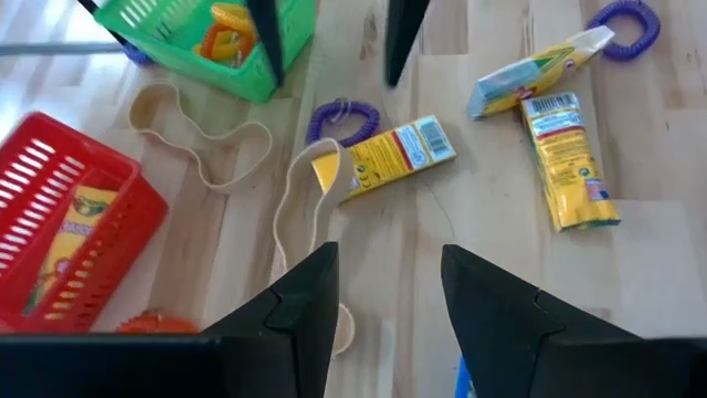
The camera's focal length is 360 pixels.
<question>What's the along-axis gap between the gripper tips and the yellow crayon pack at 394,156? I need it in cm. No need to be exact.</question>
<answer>15</answer>
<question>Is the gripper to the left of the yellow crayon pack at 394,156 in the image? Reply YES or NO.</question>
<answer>YES</answer>
